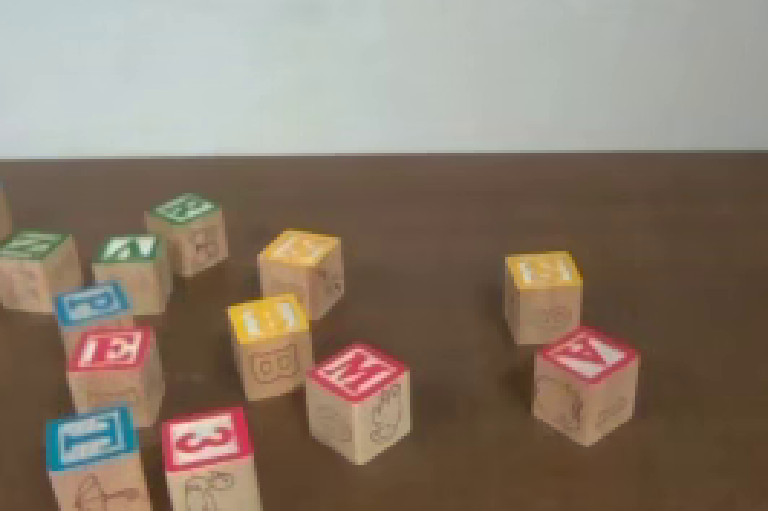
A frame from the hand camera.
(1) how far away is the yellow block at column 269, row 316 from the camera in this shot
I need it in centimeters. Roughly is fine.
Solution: 40 cm, roughly.
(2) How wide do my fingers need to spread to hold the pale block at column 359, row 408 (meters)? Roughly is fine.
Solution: 0.04 m
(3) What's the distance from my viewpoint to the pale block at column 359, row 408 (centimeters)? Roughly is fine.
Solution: Somewhere near 35 cm.
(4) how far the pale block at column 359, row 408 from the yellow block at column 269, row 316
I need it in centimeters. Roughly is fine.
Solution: I'd say 7 cm.
